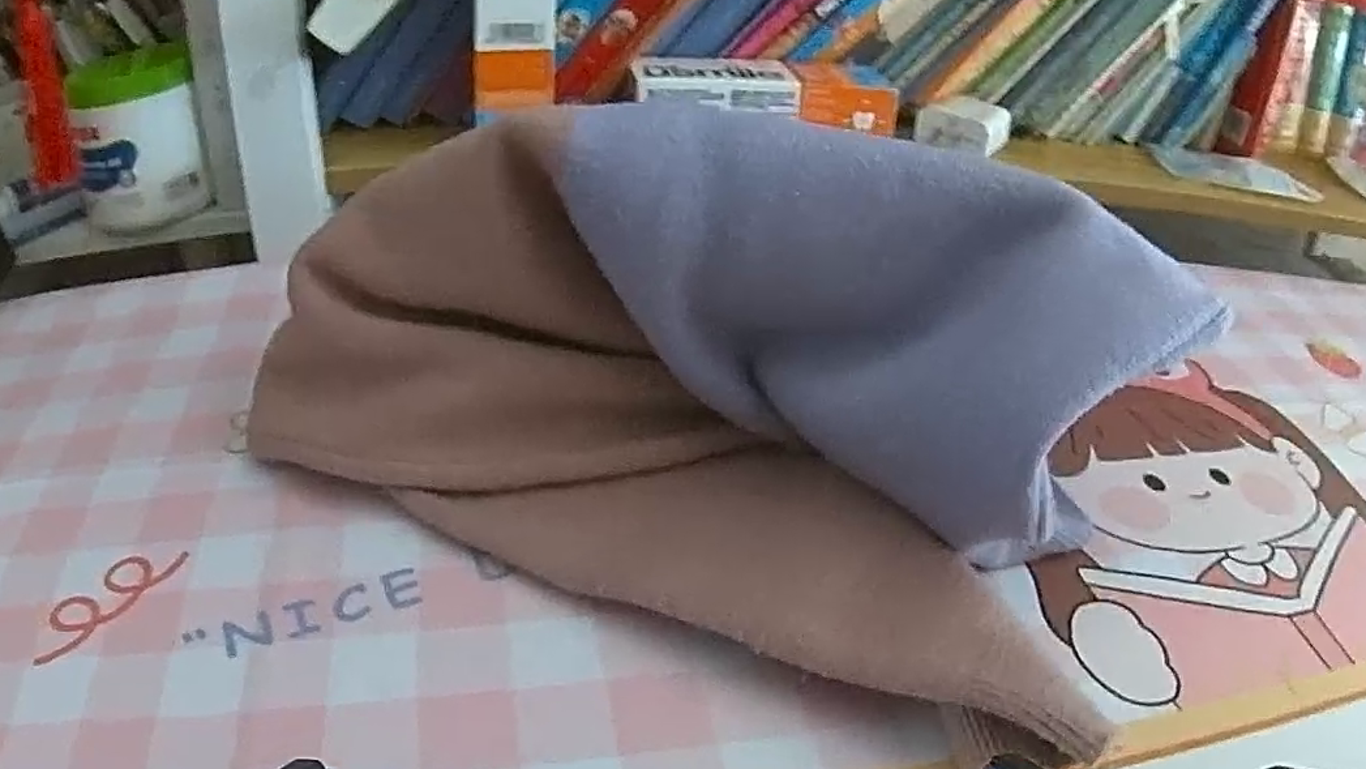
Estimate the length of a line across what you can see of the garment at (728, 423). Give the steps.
Actual size ≈ 15.0 cm
Opposite edges: (660, 616), (834, 129)
Size in pixels = sqrt((834 - 660)^2 + (616 - 129)^2) = 517 px
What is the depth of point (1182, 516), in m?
0.339
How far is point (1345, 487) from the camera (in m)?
0.361
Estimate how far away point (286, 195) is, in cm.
45.6
